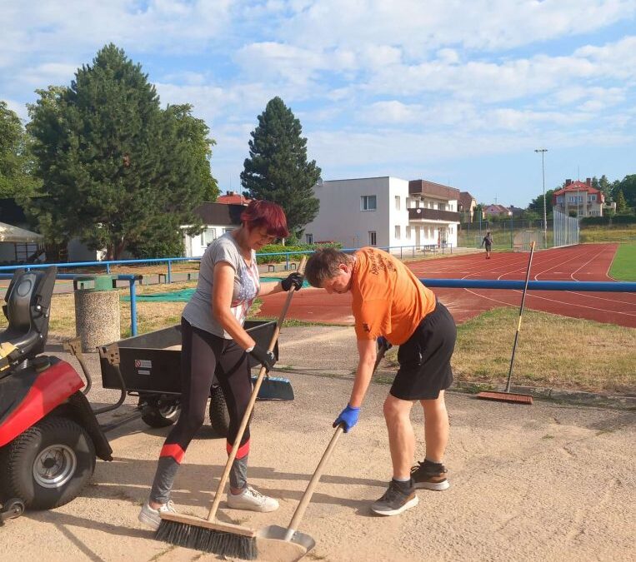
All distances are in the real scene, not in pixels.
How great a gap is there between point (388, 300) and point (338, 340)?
5.55m

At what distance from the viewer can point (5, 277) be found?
952cm

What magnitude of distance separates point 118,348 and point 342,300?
10733 mm

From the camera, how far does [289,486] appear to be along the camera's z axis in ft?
12.8

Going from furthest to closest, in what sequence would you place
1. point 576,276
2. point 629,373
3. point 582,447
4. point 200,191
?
1. point 200,191
2. point 576,276
3. point 629,373
4. point 582,447

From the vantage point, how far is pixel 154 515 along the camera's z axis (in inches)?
129

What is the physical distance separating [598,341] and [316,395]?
499 centimetres

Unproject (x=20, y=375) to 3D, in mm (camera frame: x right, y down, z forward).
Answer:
(-1724, 551, 3525)

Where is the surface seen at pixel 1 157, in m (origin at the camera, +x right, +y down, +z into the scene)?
(-27.74, -10.80, 53.28)

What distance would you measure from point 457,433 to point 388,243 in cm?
4953

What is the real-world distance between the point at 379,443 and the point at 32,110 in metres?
60.0

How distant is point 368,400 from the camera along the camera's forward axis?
571cm

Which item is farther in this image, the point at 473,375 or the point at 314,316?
the point at 314,316

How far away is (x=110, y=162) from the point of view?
30.9 m

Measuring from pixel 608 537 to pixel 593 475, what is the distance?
2.73 feet

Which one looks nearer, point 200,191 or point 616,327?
point 616,327

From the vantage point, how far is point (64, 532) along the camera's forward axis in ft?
10.9

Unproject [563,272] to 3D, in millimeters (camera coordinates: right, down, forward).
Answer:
(12143, -412, 30047)

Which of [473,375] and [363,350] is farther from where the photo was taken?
[473,375]

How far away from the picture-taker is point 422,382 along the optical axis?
139 inches

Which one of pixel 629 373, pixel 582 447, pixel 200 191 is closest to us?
pixel 582 447

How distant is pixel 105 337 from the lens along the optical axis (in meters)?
8.16

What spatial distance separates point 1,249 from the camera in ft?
121
